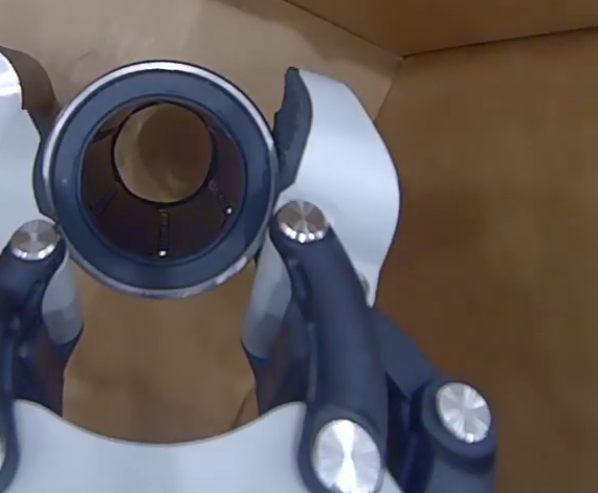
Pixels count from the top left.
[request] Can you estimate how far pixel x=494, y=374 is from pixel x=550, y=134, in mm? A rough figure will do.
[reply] 56
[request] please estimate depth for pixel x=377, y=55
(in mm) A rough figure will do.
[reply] 197
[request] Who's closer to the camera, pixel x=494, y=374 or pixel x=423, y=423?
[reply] pixel x=423, y=423
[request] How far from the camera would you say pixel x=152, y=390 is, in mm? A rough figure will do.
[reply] 214
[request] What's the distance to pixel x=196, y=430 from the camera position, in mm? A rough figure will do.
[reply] 225
